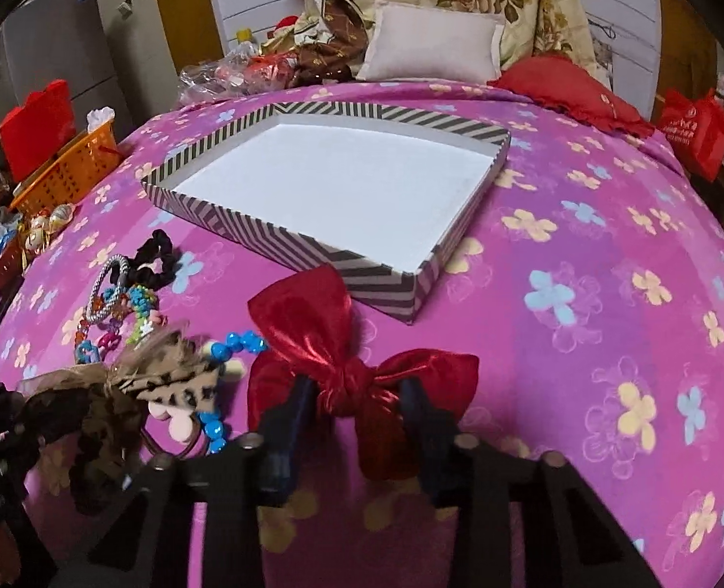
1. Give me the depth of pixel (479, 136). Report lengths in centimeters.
about 25.4 cm
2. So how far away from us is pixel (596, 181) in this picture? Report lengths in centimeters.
about 24.3 cm
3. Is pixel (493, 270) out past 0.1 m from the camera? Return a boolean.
true
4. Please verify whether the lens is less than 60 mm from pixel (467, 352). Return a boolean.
false
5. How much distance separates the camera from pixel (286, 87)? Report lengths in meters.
about 0.747 m
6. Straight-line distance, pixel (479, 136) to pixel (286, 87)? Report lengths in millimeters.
about 771 mm
